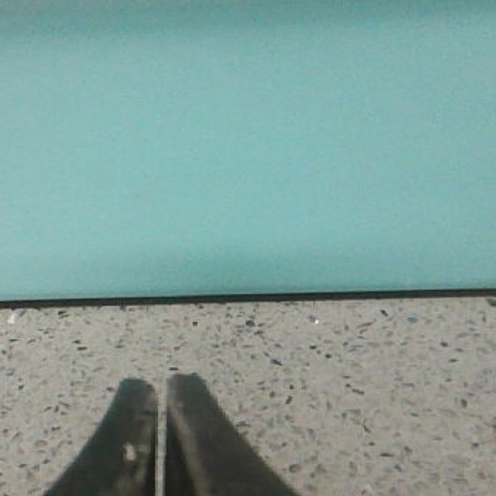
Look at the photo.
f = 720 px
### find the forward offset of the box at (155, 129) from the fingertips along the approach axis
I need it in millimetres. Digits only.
82

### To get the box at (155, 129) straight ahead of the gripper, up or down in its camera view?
up

